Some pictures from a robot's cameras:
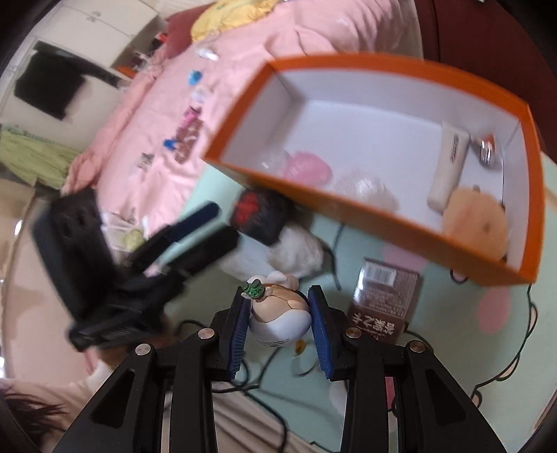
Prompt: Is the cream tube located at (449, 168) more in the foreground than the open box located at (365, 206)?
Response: no

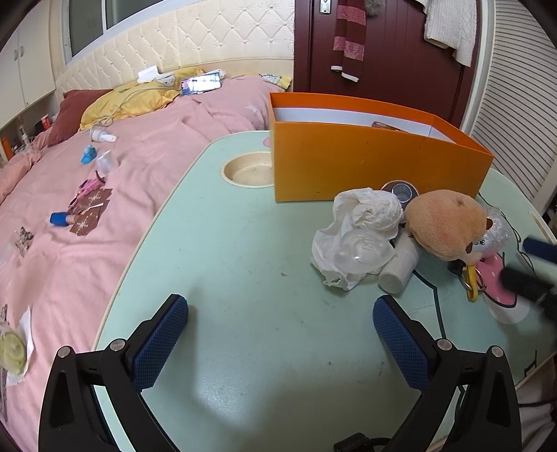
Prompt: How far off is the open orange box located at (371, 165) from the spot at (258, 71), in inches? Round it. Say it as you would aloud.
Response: thirty-five inches

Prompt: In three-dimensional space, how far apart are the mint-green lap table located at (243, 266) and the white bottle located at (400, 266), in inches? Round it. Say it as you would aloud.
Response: four inches

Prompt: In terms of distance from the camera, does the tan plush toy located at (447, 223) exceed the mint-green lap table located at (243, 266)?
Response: no

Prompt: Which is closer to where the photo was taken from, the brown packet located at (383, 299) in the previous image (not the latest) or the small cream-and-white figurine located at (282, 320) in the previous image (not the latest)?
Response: the small cream-and-white figurine

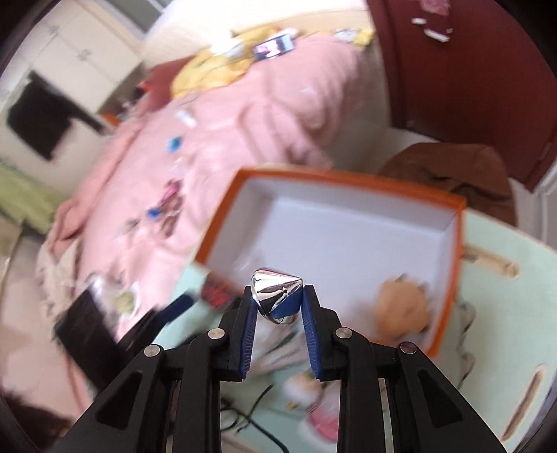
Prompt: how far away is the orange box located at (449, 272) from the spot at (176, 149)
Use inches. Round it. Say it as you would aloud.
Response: twenty-nine inches

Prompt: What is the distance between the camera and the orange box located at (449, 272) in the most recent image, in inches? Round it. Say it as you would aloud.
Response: five inches

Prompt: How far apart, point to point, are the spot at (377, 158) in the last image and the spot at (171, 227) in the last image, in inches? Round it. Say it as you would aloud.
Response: thirty-two inches

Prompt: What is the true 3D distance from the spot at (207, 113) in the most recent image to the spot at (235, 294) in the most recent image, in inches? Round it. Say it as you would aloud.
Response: twenty-five inches

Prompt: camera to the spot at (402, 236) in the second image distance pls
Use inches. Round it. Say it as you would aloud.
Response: five inches

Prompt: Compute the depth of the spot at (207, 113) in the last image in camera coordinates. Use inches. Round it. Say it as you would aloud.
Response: twenty-four inches

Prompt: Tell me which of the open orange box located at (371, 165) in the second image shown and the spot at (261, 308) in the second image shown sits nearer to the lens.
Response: the spot at (261, 308) in the second image shown

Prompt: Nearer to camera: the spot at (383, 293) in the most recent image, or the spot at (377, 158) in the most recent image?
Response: the spot at (383, 293) in the most recent image

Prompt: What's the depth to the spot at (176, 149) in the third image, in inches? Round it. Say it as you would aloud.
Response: twenty-four inches

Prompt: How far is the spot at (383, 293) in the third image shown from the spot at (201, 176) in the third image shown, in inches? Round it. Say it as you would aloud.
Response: eighteen inches

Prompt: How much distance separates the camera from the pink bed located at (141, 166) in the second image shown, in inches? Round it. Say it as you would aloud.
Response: thirteen inches

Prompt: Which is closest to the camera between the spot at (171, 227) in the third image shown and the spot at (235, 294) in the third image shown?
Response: the spot at (235, 294) in the third image shown

